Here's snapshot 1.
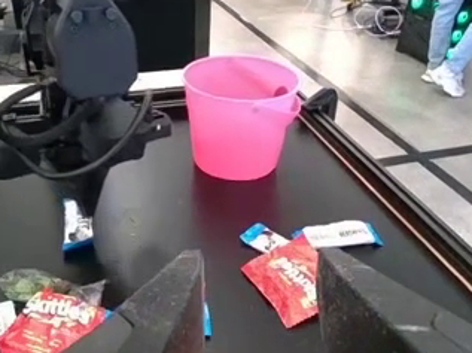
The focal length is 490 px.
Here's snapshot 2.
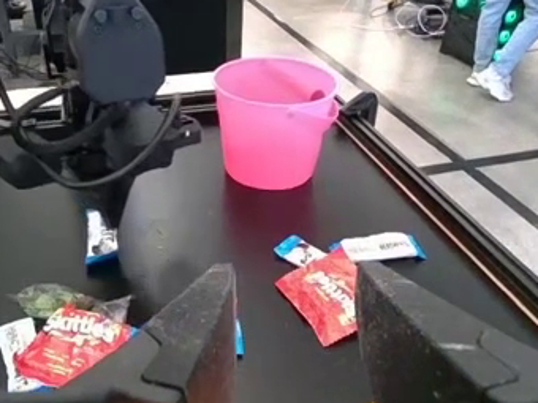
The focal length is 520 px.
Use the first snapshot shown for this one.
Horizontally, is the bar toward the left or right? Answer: left
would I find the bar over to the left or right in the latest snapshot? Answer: left
